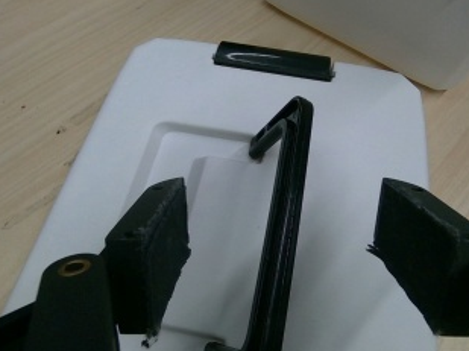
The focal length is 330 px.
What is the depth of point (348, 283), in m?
0.142
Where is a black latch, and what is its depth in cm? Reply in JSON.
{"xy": [273, 61], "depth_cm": 18.7}
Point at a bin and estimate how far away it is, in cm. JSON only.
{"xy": [401, 26], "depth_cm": 19.2}
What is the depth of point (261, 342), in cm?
9.2
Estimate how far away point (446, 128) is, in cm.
20.6
